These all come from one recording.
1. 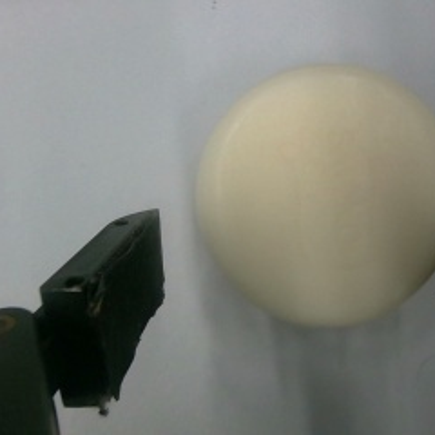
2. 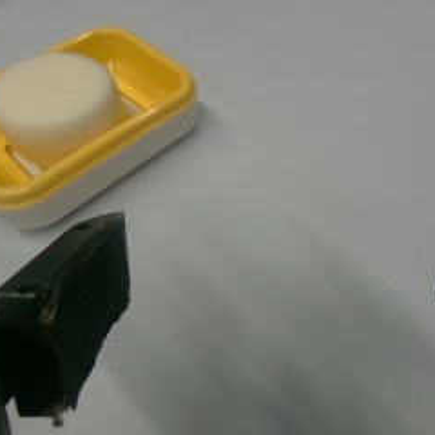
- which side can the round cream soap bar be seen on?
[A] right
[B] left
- [B] left
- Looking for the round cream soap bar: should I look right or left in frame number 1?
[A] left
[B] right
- [B] right
